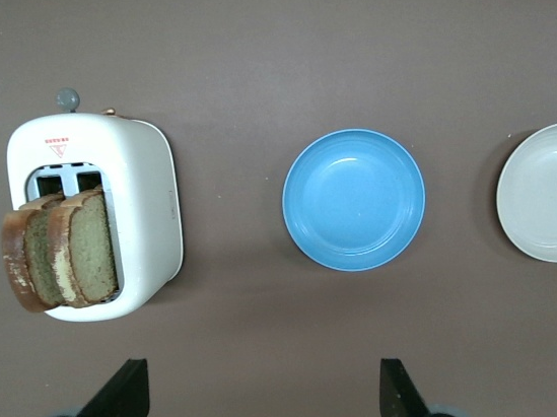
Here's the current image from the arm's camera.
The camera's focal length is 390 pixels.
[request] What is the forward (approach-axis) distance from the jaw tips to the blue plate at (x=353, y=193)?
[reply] Roughly 405 millimeters.
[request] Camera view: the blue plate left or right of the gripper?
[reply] Right, judging by the image.
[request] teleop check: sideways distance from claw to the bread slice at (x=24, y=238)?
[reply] 224 millimeters left or so.
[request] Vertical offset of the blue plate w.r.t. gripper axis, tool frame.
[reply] Moving 63 millimeters up aligns it.
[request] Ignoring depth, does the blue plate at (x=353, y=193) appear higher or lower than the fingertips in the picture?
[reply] The blue plate at (x=353, y=193) is higher in the picture.
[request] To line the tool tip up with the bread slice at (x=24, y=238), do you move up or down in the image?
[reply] That's a move up.
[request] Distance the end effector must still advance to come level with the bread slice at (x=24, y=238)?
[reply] Roughly 182 millimeters ahead of the tips.
